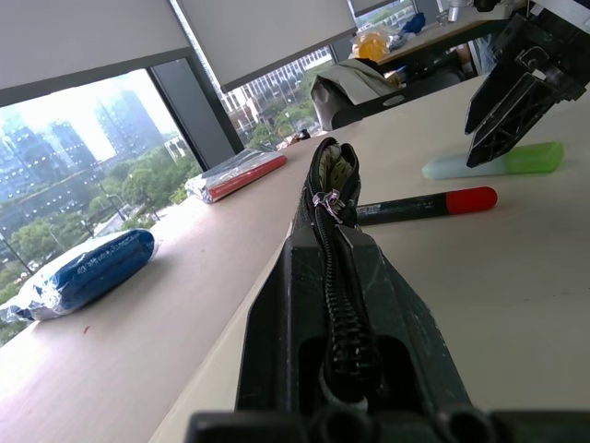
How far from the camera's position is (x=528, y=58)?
0.232 metres

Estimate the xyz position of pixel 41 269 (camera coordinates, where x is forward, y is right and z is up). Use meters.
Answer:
(0.512, -0.354, -0.063)

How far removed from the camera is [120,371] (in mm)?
297

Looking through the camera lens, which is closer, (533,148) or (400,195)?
(533,148)

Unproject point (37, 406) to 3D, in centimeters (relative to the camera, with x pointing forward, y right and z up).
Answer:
(30.8, -21.7, -15.4)

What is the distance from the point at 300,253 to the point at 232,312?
23.8 centimetres

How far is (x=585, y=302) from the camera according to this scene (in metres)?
0.169

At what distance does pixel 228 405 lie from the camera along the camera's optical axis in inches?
8.22

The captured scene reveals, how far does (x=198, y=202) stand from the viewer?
74.3 centimetres

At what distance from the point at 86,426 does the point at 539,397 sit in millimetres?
272

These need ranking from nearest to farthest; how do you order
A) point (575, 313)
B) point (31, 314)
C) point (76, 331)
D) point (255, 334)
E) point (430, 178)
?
point (255, 334), point (575, 313), point (430, 178), point (76, 331), point (31, 314)

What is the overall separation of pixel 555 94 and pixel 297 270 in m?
0.252

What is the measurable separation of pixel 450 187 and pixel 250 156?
53.1 cm

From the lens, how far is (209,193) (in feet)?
2.169

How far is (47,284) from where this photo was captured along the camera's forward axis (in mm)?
475

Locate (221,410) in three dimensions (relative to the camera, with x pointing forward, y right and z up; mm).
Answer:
(211, -41, -107)

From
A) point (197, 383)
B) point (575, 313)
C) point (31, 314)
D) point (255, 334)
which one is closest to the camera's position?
point (255, 334)

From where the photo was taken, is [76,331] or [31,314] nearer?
[76,331]

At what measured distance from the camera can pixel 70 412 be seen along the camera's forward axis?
277 mm

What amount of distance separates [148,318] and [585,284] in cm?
34.8

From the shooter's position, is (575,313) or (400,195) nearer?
(575,313)

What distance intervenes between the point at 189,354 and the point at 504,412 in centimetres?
25.4

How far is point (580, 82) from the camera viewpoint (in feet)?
0.738
